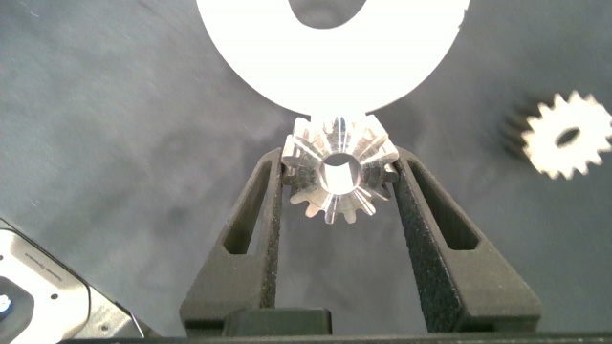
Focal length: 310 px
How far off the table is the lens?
Approx. 187mm
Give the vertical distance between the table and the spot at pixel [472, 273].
Approx. 129mm
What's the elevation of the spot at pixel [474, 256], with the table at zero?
Approx. 124mm
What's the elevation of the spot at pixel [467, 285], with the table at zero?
Approx. 132mm
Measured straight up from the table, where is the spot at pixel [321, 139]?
Approx. 86mm
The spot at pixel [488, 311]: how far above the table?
Approx. 138mm
